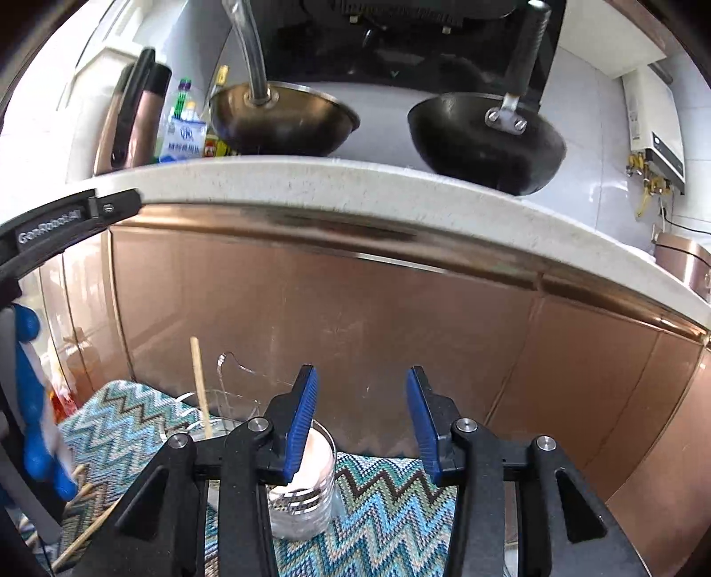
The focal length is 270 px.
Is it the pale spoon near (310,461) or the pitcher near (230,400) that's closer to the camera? the pale spoon
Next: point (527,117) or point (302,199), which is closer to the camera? point (302,199)
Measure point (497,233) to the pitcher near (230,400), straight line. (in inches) about 14.8 inches
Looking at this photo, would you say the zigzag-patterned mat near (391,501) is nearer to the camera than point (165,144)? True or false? true
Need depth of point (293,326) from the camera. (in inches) about 11.0 inches
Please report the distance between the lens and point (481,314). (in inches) about 10.0 inches
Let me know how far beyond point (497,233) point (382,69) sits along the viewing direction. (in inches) about 14.3 inches
